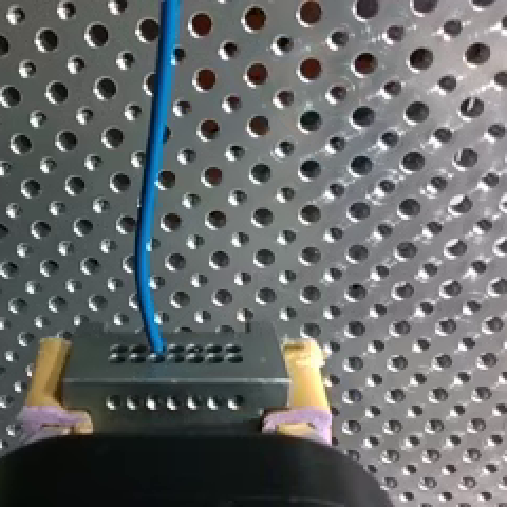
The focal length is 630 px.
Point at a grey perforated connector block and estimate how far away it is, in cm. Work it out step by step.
Pixel: (201, 387)
Opposite edges: (64, 378), (288, 378)
Size in pixels = 288 - 64 = 224 px
Real size ≈ 3.9 cm
Depth = focal length × real size / size in pixels = 630 × 3.9 / 224 = 11.0 cm
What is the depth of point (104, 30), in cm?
24.7
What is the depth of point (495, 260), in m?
0.273
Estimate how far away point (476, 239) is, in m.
0.269
